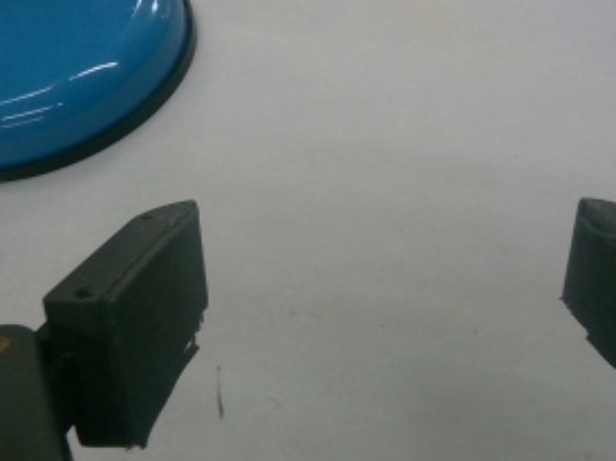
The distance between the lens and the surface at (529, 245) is 15.4 centimeters.
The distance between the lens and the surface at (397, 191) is 17.1 centimeters.
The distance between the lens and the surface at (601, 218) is 8.3 centimeters.
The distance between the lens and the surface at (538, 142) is 17.7 centimeters.
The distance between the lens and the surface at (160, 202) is 17.9 centimeters.
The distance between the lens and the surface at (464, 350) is 13.9 centimeters.
